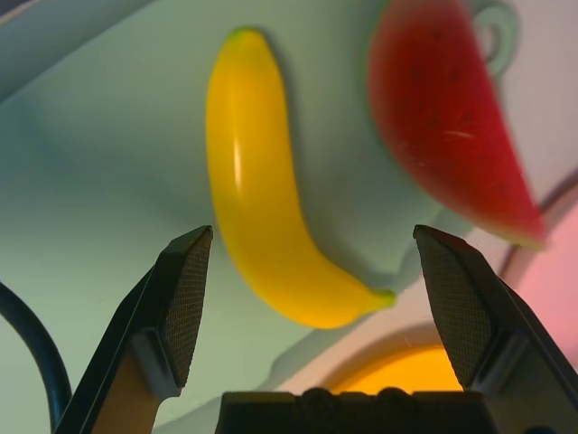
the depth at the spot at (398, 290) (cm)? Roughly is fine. About 22 cm.
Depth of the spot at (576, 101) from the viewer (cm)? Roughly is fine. About 21 cm.
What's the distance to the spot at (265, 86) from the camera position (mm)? About 145 mm.
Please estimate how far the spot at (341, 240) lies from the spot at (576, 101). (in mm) About 167 mm.
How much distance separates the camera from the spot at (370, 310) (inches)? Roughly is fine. About 8 in.
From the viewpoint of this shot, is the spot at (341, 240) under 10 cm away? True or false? False.
